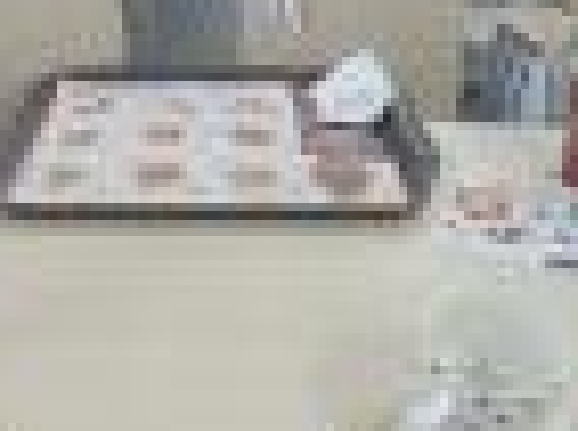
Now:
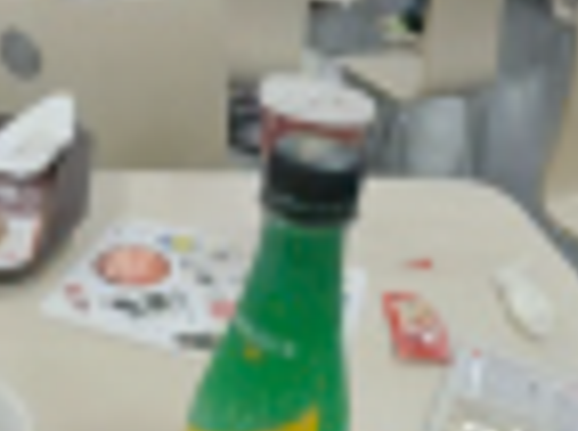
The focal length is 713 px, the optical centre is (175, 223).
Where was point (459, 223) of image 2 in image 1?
out of view
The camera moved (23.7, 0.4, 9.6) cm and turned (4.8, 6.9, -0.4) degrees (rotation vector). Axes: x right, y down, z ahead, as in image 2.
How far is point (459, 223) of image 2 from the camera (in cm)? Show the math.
Match in image 1: out of view, so can't triangulate
Estimated depth ≈ 62.2 cm
